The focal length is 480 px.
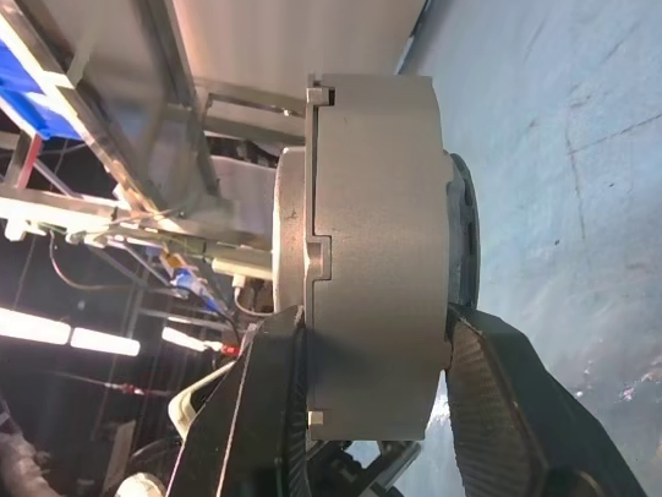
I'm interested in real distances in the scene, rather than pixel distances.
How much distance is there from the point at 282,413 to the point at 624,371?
0.158m

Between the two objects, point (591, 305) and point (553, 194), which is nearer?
point (591, 305)

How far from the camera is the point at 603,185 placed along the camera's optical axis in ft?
0.671

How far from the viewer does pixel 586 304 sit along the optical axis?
0.653 ft

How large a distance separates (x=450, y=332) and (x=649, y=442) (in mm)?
117

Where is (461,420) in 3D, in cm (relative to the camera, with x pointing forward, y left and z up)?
(8.5, -2.3, -3.1)

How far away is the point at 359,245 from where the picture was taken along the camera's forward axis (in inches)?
3.46

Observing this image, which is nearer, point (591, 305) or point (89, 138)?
point (591, 305)

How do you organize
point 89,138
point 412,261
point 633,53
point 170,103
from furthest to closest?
point 170,103
point 89,138
point 633,53
point 412,261

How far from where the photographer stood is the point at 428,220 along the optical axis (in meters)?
0.089

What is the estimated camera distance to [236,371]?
0.239 feet

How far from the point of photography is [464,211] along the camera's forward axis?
10.5 cm

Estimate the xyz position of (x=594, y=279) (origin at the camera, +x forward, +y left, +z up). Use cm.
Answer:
(19.7, -10.7, -1.3)

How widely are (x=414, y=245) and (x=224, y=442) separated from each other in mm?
47

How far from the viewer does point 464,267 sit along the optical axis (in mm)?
102

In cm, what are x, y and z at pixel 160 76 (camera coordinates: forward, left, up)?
(74.5, 26.4, 26.6)

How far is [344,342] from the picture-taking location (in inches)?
3.52

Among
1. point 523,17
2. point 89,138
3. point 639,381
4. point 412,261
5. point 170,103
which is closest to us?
point 412,261

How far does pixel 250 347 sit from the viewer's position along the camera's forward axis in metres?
0.078

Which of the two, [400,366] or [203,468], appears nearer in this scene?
[203,468]

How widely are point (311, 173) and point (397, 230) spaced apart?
20 mm

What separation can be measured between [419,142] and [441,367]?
0.142 feet
